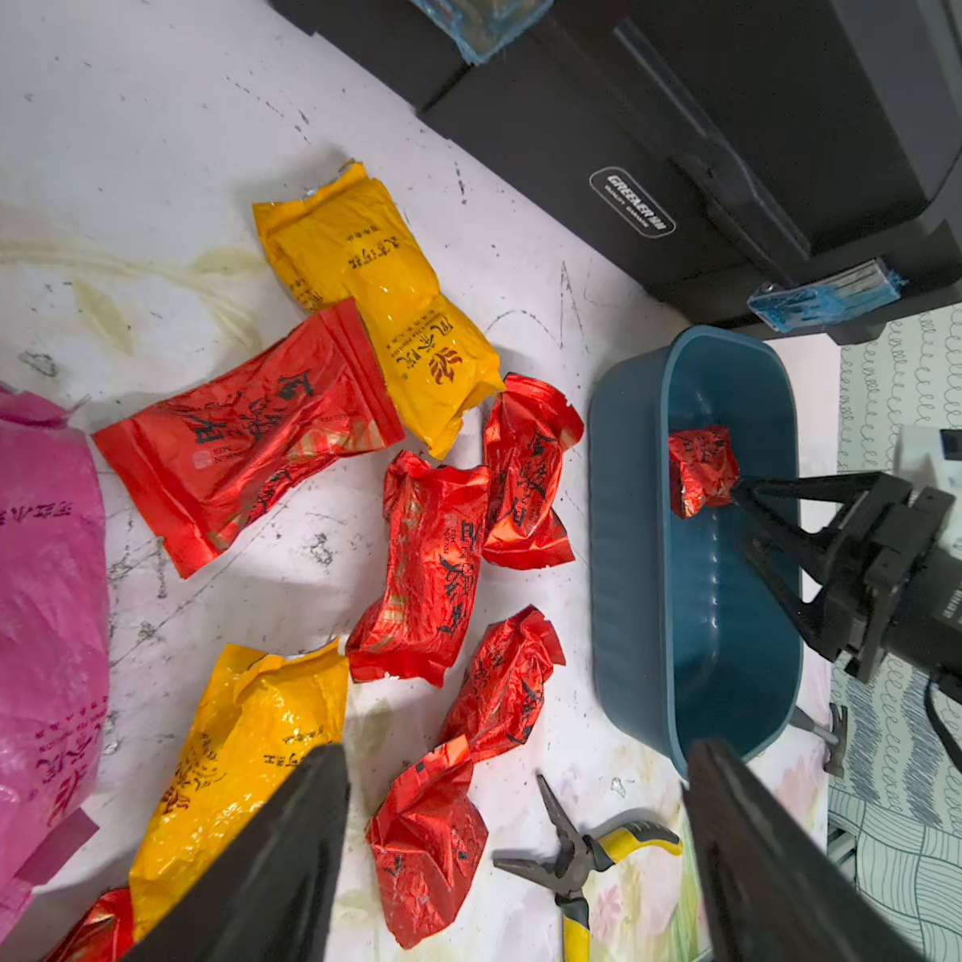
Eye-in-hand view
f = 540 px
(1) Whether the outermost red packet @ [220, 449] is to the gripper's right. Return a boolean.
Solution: False
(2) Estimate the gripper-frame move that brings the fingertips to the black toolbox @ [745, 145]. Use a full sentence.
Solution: Go 100 millimetres to the right, 100 millimetres up and 208 millimetres forward.
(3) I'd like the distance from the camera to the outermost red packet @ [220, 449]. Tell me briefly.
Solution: Around 193 millimetres.
